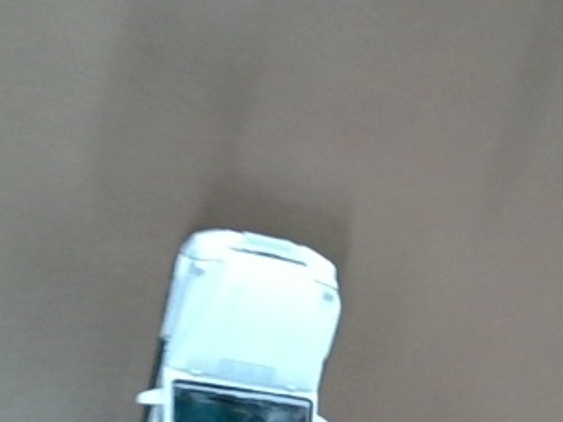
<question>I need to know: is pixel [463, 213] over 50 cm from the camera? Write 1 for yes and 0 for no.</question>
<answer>0</answer>
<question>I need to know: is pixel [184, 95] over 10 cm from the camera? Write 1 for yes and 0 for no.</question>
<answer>1</answer>
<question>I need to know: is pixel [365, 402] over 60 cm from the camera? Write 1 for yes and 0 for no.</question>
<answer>0</answer>
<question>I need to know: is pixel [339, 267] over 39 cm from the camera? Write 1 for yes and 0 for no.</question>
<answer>0</answer>
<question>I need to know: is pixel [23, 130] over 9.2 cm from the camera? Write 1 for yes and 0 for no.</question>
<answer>1</answer>
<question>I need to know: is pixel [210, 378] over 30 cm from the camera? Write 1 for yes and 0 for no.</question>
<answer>0</answer>
